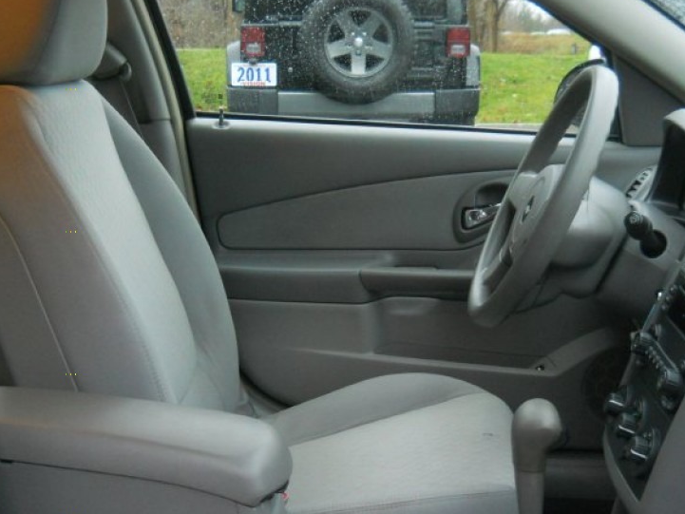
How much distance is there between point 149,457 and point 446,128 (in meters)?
1.47

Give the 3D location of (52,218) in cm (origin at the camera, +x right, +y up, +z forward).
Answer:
(-40, 5, 142)

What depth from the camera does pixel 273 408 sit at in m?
2.52

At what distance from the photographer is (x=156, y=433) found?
1.35 metres

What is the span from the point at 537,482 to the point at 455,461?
0.20 metres

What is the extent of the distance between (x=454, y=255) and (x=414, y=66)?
0.48 metres

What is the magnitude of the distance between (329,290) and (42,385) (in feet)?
3.69

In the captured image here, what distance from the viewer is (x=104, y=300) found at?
144cm

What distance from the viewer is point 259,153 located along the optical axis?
2.65 meters

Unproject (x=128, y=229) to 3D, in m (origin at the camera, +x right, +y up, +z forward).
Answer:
(-0.34, 0.04, 1.63)

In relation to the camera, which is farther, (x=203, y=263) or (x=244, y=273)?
(x=244, y=273)

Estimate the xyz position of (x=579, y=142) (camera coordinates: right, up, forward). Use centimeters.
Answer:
(35, 17, 152)

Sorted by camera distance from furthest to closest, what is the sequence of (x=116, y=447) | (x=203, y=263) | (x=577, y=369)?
1. (x=577, y=369)
2. (x=203, y=263)
3. (x=116, y=447)

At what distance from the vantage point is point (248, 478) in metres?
1.31

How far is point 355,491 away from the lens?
1609mm

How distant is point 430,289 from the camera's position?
2467mm

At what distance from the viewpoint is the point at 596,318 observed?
2.30 m

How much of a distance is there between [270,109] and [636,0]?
3.32 ft

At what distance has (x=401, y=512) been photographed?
156cm

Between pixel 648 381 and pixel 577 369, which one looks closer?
pixel 648 381

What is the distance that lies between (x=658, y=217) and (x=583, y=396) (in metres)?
0.61

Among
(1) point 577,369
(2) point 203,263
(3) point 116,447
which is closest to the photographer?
(3) point 116,447

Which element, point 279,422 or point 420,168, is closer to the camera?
point 279,422
